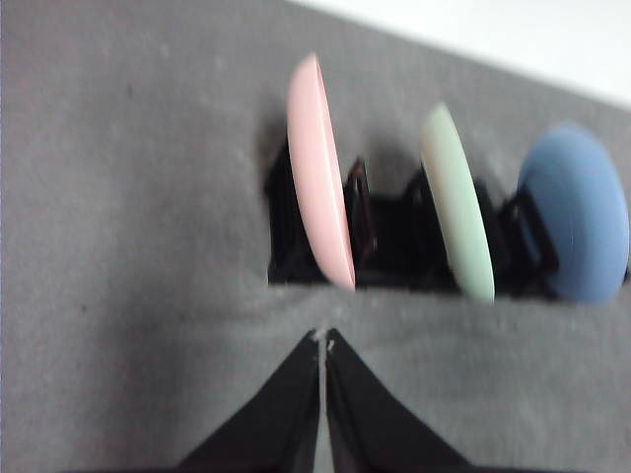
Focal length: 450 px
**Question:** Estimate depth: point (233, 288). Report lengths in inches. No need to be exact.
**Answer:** around 16 inches

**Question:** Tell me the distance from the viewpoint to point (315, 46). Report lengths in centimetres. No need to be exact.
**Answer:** around 64 centimetres

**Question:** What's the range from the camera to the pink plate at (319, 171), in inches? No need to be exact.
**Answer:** around 12 inches

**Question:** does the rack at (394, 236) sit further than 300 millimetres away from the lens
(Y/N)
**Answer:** Y

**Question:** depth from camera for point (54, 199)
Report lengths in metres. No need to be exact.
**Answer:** around 0.38 metres

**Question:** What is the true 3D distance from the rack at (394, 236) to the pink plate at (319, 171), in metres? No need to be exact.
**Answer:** around 0.22 metres

